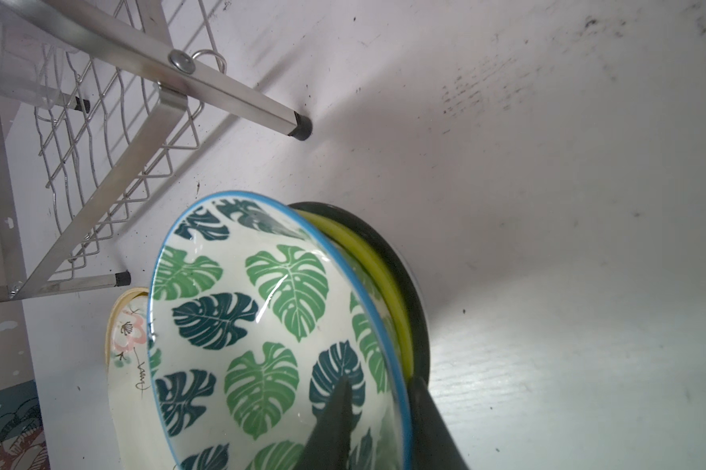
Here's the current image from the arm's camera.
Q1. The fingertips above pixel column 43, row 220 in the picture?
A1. no

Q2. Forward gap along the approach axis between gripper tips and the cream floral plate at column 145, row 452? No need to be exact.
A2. 9 cm

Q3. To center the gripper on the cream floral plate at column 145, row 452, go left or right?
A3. left

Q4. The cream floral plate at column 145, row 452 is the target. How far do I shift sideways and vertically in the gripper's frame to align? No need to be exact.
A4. 23 cm left, 21 cm down

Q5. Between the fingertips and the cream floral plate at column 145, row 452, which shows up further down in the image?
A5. the cream floral plate at column 145, row 452

